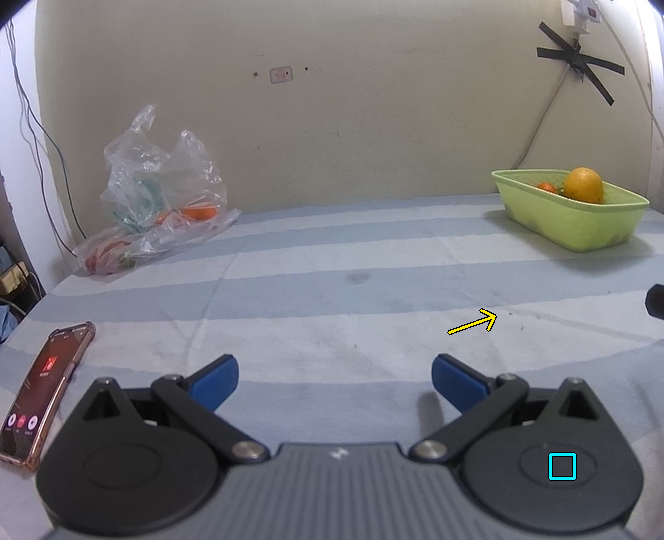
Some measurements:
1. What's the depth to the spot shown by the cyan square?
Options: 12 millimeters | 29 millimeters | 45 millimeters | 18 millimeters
45 millimeters
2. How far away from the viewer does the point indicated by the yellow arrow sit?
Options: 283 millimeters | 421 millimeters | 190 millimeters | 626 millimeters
190 millimeters
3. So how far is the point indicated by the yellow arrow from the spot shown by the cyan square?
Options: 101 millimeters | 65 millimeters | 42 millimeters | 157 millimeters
157 millimeters
